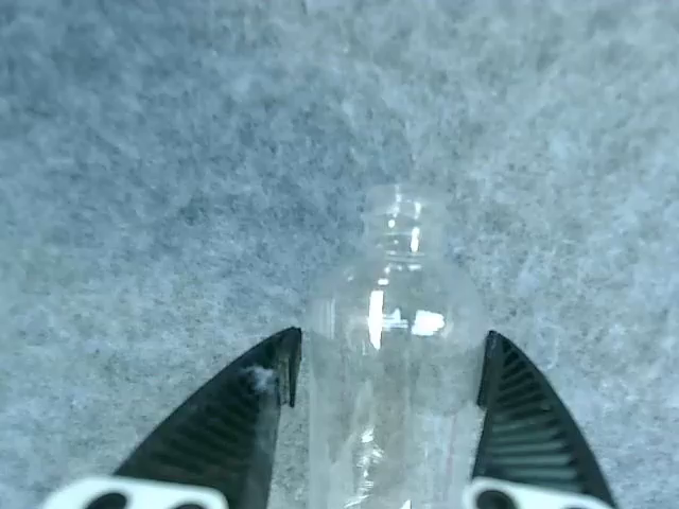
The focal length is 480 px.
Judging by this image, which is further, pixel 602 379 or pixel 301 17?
pixel 602 379

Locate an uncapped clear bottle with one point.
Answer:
(392, 361)

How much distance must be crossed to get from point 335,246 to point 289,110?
0.120 ft

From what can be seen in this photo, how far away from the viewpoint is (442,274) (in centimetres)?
12.7

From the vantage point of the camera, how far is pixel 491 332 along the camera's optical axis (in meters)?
0.129

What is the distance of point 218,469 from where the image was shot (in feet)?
0.265

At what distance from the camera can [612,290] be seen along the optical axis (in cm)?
13.1

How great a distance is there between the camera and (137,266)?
129mm

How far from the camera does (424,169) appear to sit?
4.78 inches

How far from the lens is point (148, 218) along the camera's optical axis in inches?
4.91

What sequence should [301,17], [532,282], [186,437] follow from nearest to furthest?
[186,437] < [301,17] < [532,282]

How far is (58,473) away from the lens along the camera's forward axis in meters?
0.153

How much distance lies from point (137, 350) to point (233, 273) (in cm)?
3.8

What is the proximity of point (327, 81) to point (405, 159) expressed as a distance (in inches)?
1.06

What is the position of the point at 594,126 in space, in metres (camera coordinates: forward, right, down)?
(0.119, 0.060, -0.032)

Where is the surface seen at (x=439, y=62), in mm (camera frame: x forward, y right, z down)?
(113, 21, -46)

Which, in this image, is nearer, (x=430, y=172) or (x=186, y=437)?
(x=186, y=437)

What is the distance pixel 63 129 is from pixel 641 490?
204mm
